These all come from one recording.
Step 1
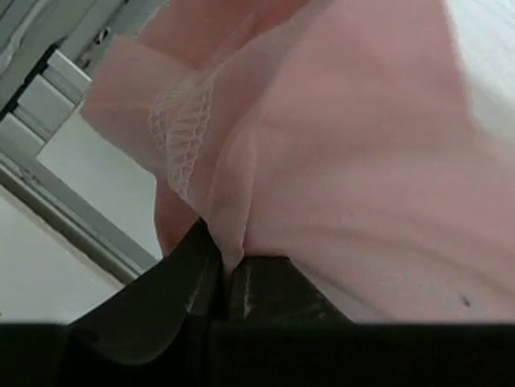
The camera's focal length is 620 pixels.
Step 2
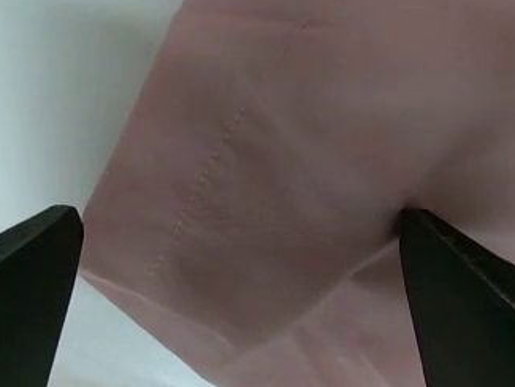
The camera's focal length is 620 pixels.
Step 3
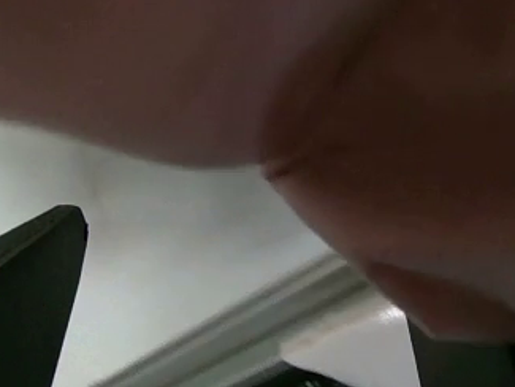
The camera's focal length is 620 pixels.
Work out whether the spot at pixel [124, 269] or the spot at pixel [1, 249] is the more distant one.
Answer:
spot at pixel [124, 269]
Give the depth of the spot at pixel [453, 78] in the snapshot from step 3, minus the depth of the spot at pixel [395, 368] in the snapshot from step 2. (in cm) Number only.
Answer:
-5.7
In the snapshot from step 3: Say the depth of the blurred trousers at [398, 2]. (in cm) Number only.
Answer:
12.7
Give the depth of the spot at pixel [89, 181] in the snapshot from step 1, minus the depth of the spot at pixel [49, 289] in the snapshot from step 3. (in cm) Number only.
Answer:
19.3
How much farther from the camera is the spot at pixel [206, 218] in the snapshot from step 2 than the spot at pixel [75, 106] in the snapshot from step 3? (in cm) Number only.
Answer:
2.1
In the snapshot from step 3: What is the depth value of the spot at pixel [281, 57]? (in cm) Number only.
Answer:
13.7
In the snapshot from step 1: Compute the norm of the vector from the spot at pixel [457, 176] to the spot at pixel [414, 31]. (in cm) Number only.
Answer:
6.5
